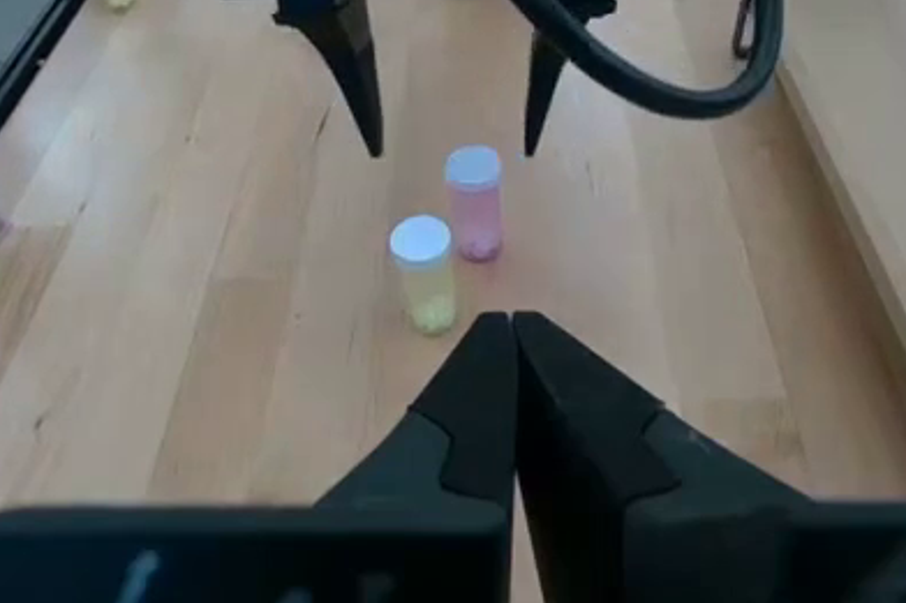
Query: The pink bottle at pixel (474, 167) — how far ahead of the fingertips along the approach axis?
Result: 24.8cm
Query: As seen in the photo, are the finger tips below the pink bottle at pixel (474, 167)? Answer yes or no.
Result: yes
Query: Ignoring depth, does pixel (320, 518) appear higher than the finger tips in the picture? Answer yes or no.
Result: no
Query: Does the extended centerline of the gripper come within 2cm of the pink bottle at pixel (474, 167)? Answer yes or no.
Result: no
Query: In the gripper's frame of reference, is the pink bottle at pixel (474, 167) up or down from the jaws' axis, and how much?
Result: 4.8cm down
